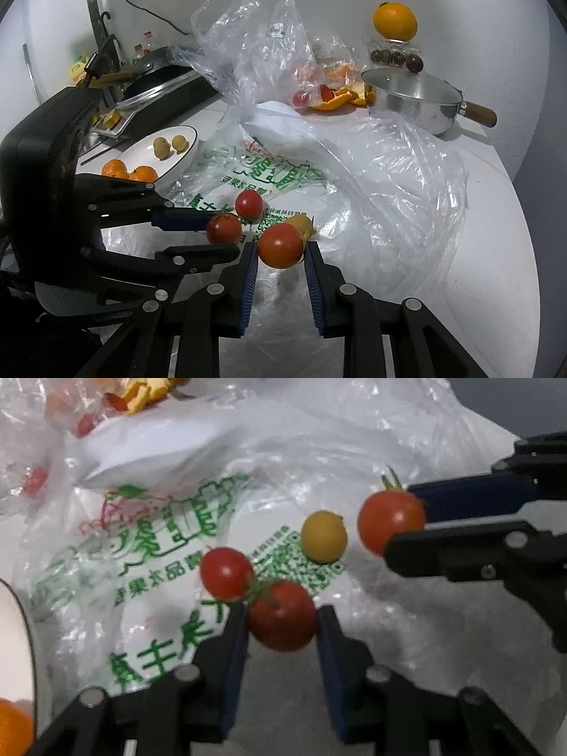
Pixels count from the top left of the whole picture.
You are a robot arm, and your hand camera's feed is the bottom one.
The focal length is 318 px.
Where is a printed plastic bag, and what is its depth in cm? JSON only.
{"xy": [158, 563], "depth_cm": 17.6}
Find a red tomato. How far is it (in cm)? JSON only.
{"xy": [281, 622], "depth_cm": 10.7}
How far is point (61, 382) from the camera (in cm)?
21.5
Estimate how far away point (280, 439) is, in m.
0.19
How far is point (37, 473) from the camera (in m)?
0.21
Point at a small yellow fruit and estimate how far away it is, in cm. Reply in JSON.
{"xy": [324, 537], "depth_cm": 15.5}
